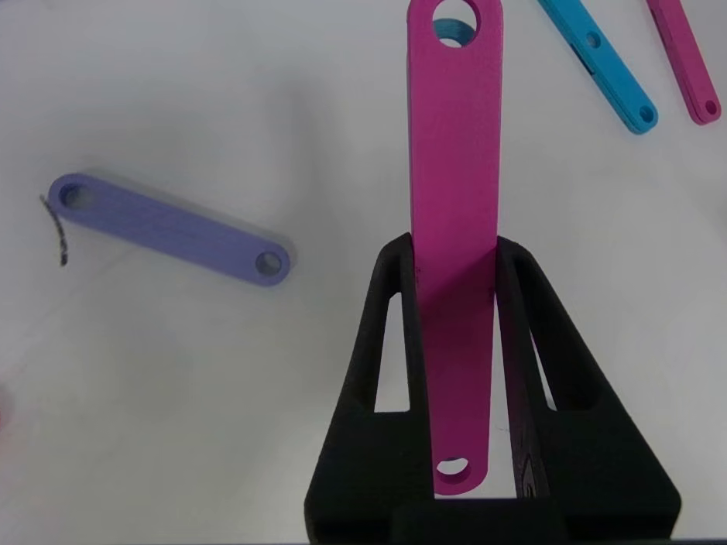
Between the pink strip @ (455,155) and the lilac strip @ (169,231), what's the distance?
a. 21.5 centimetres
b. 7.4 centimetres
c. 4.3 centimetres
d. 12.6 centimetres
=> d.
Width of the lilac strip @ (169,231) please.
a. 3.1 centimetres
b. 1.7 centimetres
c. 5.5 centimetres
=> b.
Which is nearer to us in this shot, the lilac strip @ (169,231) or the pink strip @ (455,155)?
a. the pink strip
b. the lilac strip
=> a.
